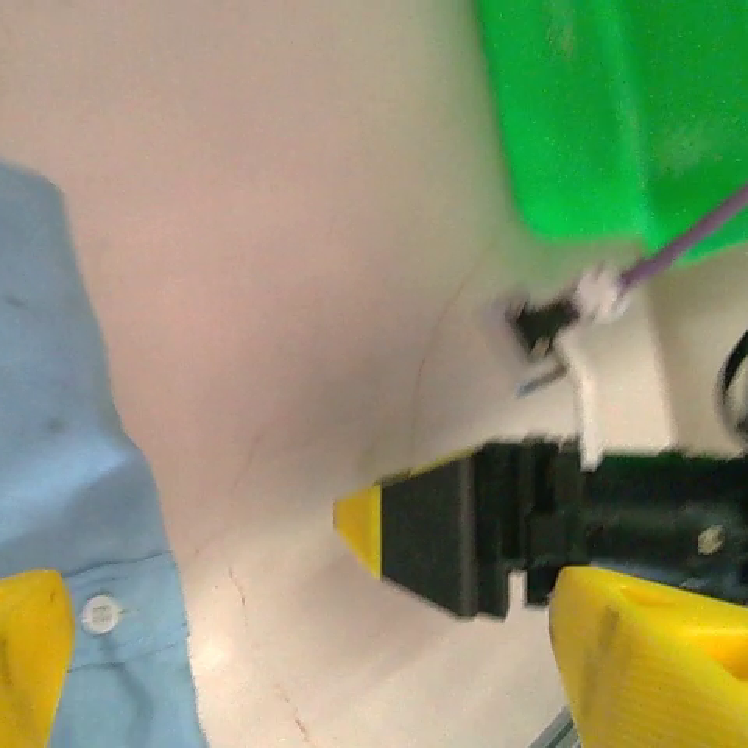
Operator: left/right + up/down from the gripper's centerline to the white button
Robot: 2.5 inches to the left, 3.0 inches down
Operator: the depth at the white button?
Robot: about 7.4 inches
